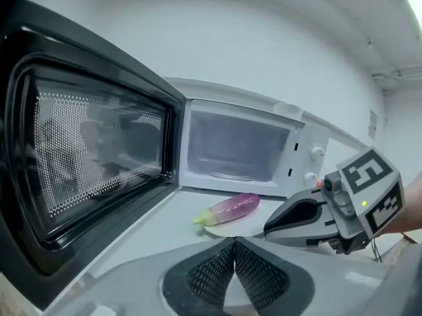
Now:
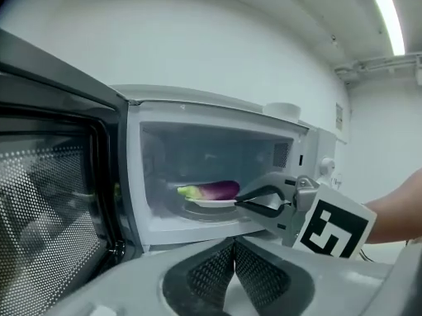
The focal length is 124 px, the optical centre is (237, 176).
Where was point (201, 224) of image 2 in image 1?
[218, 179]
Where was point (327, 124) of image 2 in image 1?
[358, 131]
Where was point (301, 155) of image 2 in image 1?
[297, 143]
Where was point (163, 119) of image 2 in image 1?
[205, 110]
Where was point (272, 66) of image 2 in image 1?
[304, 67]
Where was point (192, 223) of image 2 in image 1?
[213, 177]
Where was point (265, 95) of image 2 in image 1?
[295, 95]
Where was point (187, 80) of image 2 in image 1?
[224, 78]
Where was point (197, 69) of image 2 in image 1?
[233, 68]
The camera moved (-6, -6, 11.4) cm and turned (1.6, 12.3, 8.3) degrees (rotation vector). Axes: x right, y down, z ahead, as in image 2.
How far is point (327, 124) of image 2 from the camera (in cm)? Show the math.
Match in image 1: (358, 131)
Lens distortion: too large to triangulate
Depth by eye: about 196.2 cm
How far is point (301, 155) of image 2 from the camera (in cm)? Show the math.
Match in image 1: (297, 143)
Lens distortion: too large to triangulate
Depth by eye: about 26.5 cm
